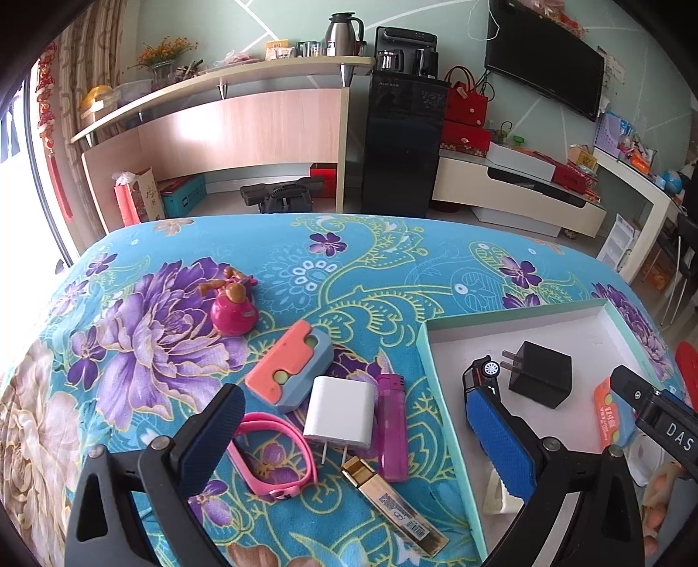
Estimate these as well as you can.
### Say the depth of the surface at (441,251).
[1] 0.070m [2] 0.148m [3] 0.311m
3

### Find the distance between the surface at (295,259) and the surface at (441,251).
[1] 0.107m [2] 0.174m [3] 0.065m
2

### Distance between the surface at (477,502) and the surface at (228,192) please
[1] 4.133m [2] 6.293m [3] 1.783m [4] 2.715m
3

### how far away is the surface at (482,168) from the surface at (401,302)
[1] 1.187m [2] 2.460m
1

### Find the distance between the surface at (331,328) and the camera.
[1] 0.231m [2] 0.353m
1

